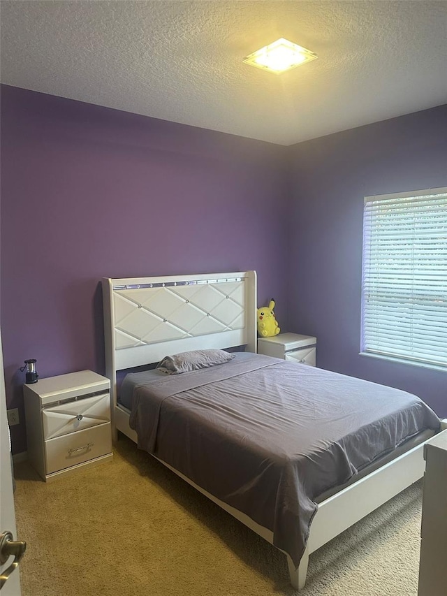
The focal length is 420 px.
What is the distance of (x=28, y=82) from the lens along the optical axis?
2.84 meters

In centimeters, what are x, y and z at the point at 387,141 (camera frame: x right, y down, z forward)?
(148, -141, 380)

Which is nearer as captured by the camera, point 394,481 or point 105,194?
point 394,481

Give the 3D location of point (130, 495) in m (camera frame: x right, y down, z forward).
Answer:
(-0.59, 1.26, 2.69)

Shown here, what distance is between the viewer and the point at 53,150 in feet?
10.2

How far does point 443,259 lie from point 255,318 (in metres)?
1.79

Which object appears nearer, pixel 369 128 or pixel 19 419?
pixel 19 419

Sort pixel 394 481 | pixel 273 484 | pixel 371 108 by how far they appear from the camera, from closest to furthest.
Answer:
pixel 273 484 → pixel 394 481 → pixel 371 108

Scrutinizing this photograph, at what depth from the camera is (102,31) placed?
218 centimetres

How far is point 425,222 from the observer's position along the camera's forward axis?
3.62m

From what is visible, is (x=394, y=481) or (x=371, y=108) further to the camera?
(x=371, y=108)

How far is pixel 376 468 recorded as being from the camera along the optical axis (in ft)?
7.93

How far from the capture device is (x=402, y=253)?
3799 millimetres

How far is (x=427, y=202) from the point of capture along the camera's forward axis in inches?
141

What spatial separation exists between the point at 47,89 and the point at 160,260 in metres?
1.54

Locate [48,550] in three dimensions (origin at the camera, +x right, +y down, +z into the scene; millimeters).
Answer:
(-917, 1321, 2211)

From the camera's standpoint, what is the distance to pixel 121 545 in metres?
2.25

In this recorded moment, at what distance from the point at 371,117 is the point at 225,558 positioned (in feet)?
11.7

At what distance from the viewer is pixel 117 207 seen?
346cm

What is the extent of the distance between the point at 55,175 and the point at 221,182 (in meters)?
1.61

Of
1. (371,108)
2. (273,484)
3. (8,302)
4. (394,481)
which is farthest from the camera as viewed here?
(371,108)

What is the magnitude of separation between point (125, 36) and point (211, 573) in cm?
277

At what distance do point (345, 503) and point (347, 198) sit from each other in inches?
116
